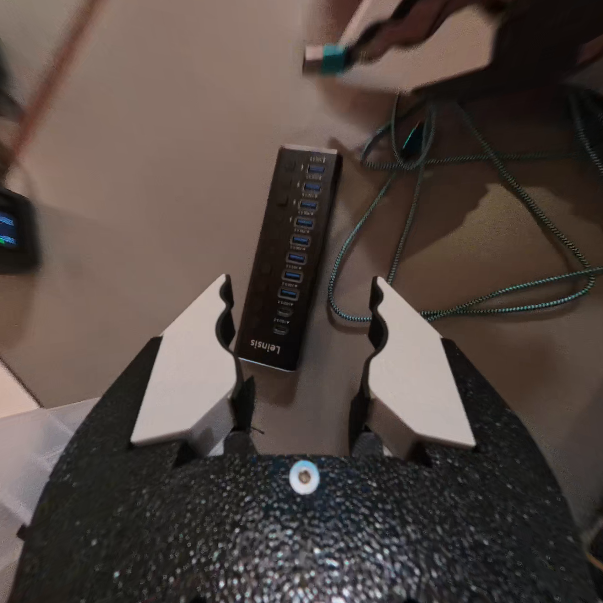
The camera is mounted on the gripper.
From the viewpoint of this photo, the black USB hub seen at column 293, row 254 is 19.1 cm away.
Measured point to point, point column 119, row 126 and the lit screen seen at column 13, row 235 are 14.2 cm apart.
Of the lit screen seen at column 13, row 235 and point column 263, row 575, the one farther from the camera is the lit screen seen at column 13, row 235.
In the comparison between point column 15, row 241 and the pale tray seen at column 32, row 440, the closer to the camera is the pale tray seen at column 32, row 440.
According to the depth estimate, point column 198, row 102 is 23.4 cm from the camera.
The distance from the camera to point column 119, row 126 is 24.7 cm.
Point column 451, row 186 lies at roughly 19.6 cm from the camera.
